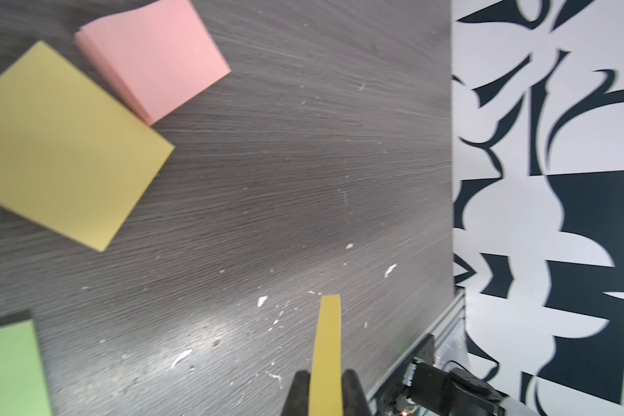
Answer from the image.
Lining my fingers up with the pink page at (x=152, y=49) takes a sideways move of 4 inches left.
The remaining forward travel before the fingers are even with the top yellow page at (x=44, y=146) is 3 inches.
For a straight-on approach to the top yellow page at (x=44, y=146), shift the end effector 6 inches left and 2 inches up.
Pointing the TCP at the pink page at (x=152, y=49) means moving it in the image up.
Along the tool axis, the pink page at (x=152, y=49) sits beyond the tool tip by 5 inches.
